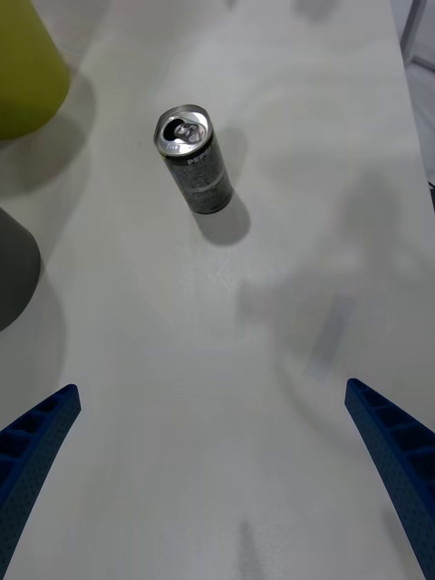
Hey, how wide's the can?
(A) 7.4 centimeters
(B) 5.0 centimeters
B
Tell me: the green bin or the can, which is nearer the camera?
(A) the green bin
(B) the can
B
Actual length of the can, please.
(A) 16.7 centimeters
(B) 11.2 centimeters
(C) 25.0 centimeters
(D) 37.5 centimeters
B
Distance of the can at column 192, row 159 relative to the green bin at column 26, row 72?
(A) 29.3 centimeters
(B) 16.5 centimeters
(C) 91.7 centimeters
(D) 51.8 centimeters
A
